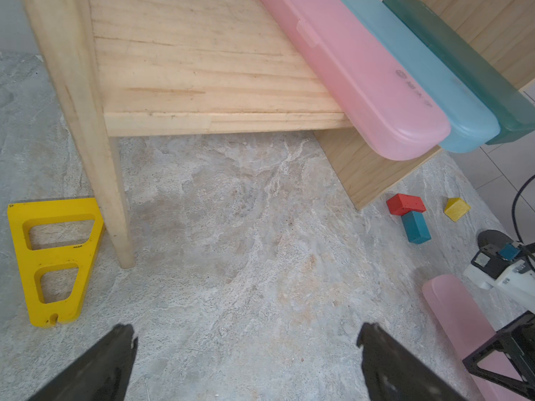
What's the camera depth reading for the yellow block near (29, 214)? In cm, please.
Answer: About 26.1 cm.
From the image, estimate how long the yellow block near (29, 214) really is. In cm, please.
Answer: About 12.5 cm.
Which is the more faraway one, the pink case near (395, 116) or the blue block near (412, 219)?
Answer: The blue block.
